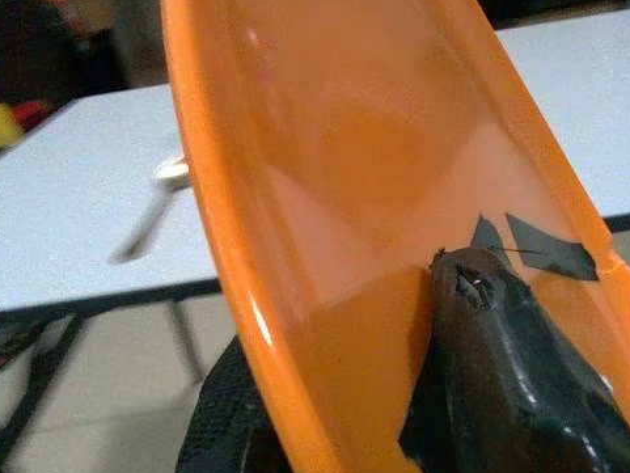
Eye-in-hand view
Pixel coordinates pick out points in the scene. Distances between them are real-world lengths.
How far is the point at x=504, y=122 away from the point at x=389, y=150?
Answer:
approx. 97 millimetres
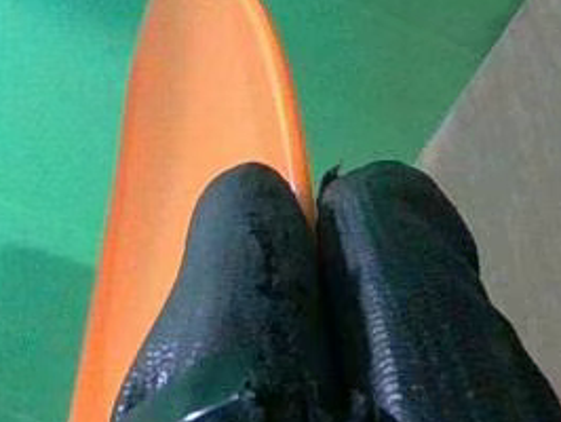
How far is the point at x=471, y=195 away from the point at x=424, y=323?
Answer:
approx. 323 millimetres
